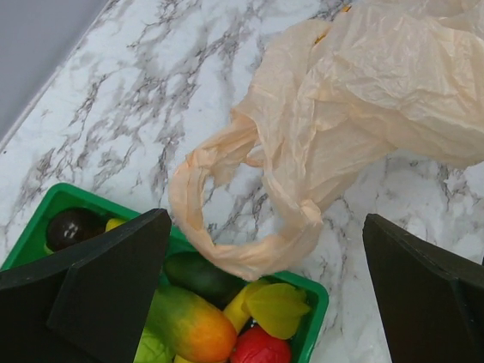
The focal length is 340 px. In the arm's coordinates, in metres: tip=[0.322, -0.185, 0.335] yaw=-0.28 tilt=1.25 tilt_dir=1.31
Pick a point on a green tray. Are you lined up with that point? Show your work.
Green tray: pixel (63, 196)
Where the gripper would land if lowered straight down: (282, 278)
Error right in the picture ≈ -0.278 m
Error up in the picture ≈ 0.100 m
Picture right, in the arm's axes = (cos(yaw), sin(yaw)) = (cos(-0.28), sin(-0.28)) = (0.961, -0.276)
Picture up, in the arm's axes = (-sin(yaw), cos(yaw)) = (0.276, 0.961)
Move = error right · picture right + error up · picture up = -0.278 · (0.961, -0.276) + 0.100 · (0.276, 0.961) = (-0.240, 0.173) m
Goal = tip + move = (0.322, -0.185) + (-0.240, 0.173) = (0.082, -0.012) m
Length of the move = √((-0.240)² + 0.173²) = 0.296 m
Lined up (within 0.02 m)? 0.296 ≥ 0.02, so no
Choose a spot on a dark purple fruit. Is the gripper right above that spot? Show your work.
Dark purple fruit: pixel (77, 224)
Where the gripper would land if lowered straight down: (282, 278)
Error right in the picture ≈ -0.251 m
Error up in the picture ≈ 0.064 m
Picture right, in the arm's axes = (cos(yaw), sin(yaw)) = (cos(-0.28), sin(-0.28)) = (0.961, -0.276)
Picture up, in the arm's axes = (-sin(yaw), cos(yaw)) = (0.276, 0.961)
Move = error right · picture right + error up · picture up = -0.251 · (0.961, -0.276) + 0.064 · (0.276, 0.961) = (-0.224, 0.131) m
Goal = tip + move = (0.322, -0.185) + (-0.224, 0.131) = (0.098, -0.054) m
Length of the move = √((-0.224)² + 0.131²) = 0.259 m
Lined up (within 0.02 m)? 0.259 ≥ 0.02, so no
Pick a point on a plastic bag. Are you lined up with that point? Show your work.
Plastic bag: pixel (432, 69)
Where the gripper would land if lowered straight down: (282, 278)
Error right in the picture ≈ 0.074 m
Error up in the picture ≈ 0.059 m
Picture right, in the arm's axes = (cos(yaw), sin(yaw)) = (cos(-0.28), sin(-0.28)) = (0.961, -0.276)
Picture up, in the arm's axes = (-sin(yaw), cos(yaw)) = (0.276, 0.961)
Move = error right · picture right + error up · picture up = 0.074 · (0.961, -0.276) + 0.059 · (0.276, 0.961) = (0.087, 0.036) m
Goal = tip + move = (0.322, -0.185) + (0.087, 0.036) = (0.409, -0.149) m
Length of the move = √(0.087² + 0.036²) = 0.094 m
Lined up (within 0.02 m)? 0.094 ≥ 0.02, so no
